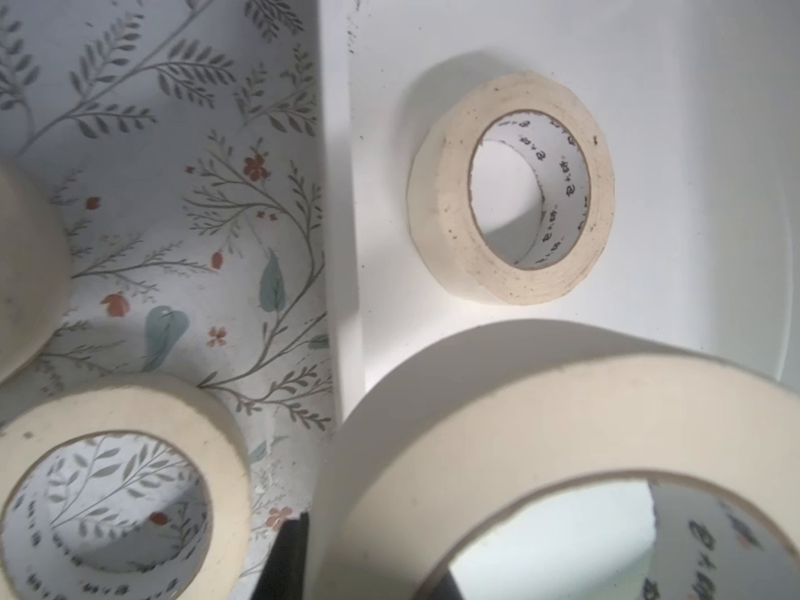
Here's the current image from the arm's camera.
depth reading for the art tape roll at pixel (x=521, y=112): 20.7 centimetres
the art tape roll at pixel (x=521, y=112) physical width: 12.0 centimetres
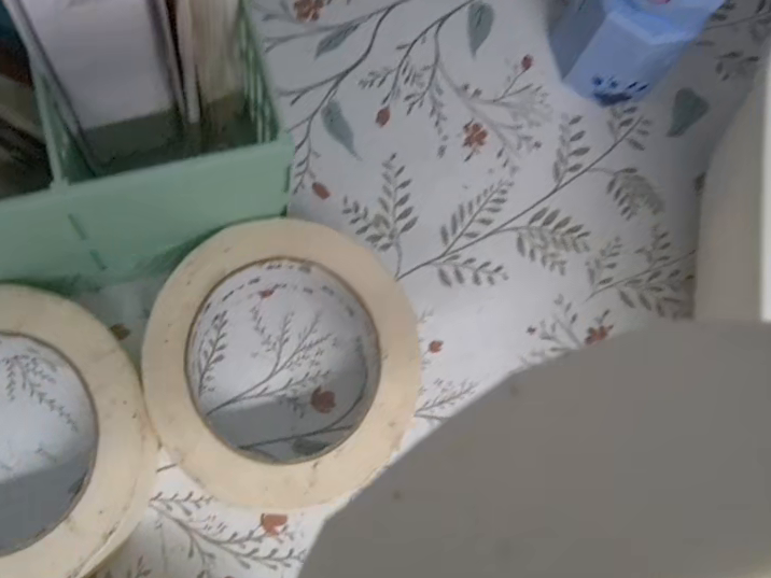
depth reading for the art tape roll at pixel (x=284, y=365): 32.9 centimetres
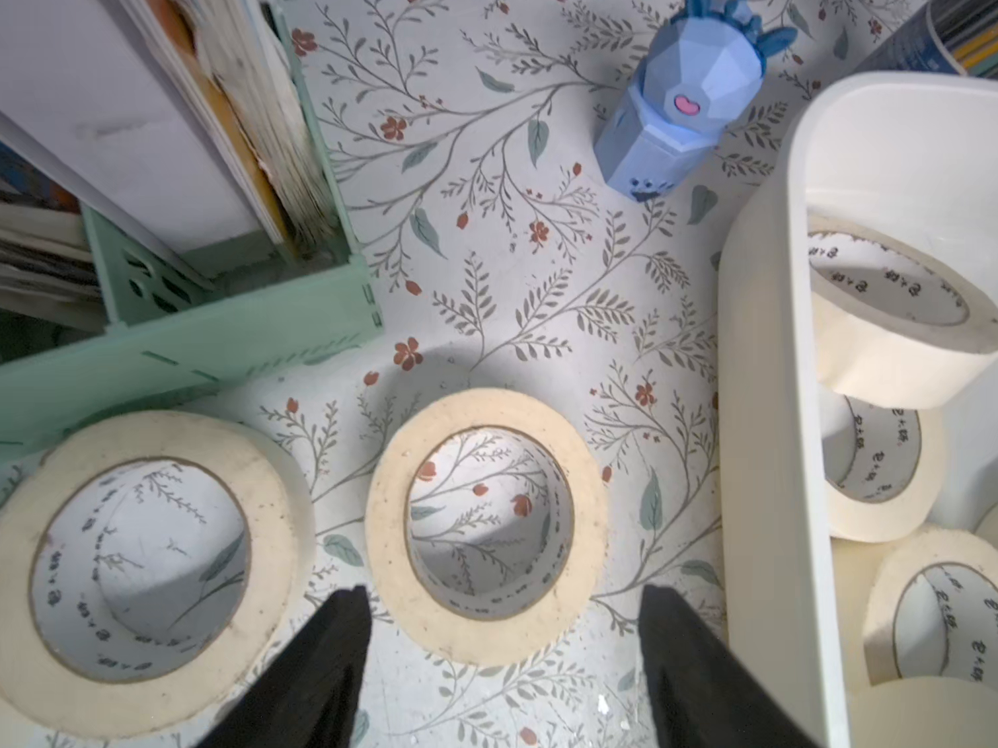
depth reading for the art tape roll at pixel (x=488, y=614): 20.2 centimetres
